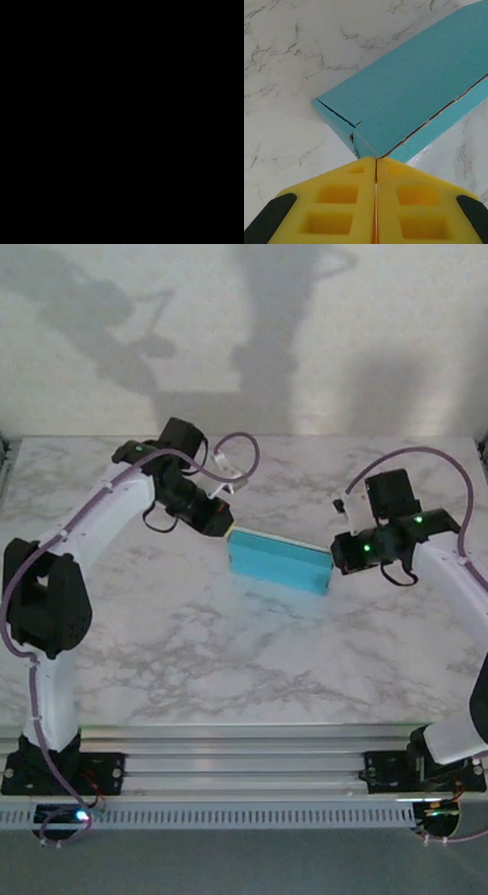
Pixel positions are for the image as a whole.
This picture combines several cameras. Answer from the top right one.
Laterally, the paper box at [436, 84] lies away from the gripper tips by 3 cm right.
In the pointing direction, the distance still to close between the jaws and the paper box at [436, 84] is 5 cm.
